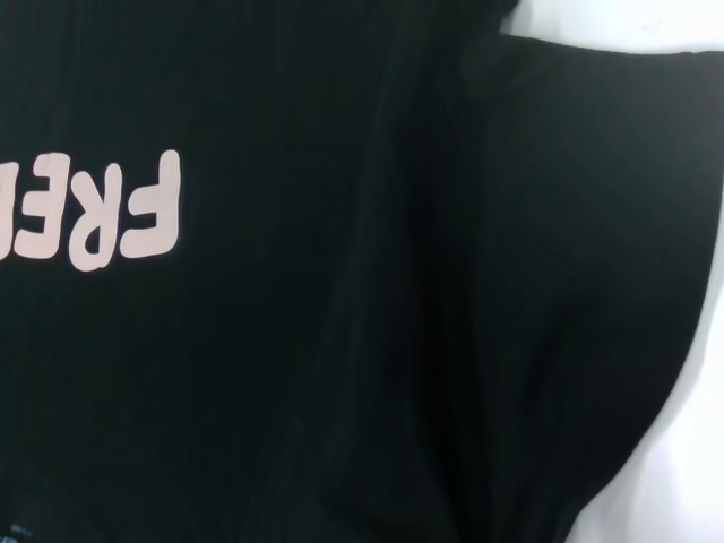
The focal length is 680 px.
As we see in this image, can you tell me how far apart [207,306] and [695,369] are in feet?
0.603

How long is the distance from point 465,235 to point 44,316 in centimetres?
21.6

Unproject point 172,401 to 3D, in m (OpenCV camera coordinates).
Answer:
(-0.082, 0.053, 0.287)

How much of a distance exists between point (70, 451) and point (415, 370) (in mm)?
172

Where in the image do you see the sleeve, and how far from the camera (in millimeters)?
[588,225], 217 millimeters

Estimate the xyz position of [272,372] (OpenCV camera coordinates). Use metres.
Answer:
(-0.037, 0.038, 0.265)

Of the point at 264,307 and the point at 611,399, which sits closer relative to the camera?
the point at 611,399

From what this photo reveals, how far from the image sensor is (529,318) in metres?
0.222

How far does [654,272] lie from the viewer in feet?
0.673

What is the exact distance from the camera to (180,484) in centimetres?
27.7

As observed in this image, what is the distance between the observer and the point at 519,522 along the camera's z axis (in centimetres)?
21.2

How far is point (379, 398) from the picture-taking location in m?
0.241

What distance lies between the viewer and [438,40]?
0.830ft

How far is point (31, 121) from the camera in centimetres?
36.6

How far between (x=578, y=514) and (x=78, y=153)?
0.280 m

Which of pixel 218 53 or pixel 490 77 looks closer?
pixel 490 77

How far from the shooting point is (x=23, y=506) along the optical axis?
0.318 meters

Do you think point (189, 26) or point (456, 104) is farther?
point (189, 26)
